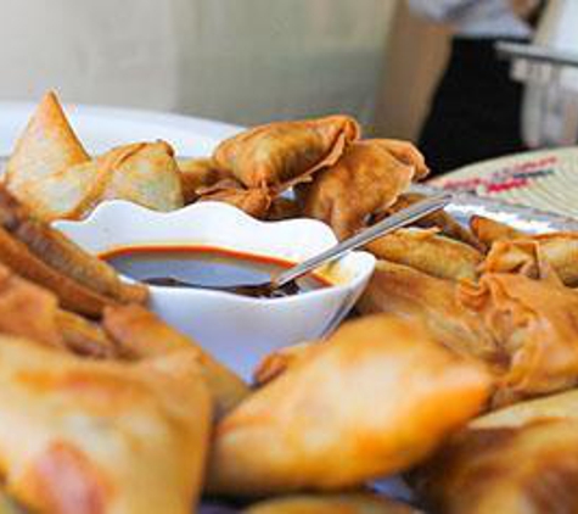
[request] What is the depth value of the metal spoon at column 329, row 255?
[reply] The camera is 61.4 cm from the metal spoon at column 329, row 255.
[request] Distance from camera: which is greater, the fried samosa at column 347, row 413 or the white ceramic bowl at column 230, row 311?
[reply] The white ceramic bowl sits farther back.
[request] Find the distance between point column 374, row 204 and the camera.
[reply] Its depth is about 67.1 cm.
[request] Does point column 219, row 229 appear closer to the camera than point column 11, row 398 in this picture? Yes or no?
[reply] no
[request] what is distance between the metal spoon at column 329, row 255 and the white ceramic bowl at column 230, row 311
[reply] About 6.4 cm.
[request] The fried samosa at column 347, row 413 to point column 374, row 204, how far?
[reply] Best guess: 22.6 cm.
[request] depth of point column 286, row 155
[reply] About 68.0 cm from the camera.
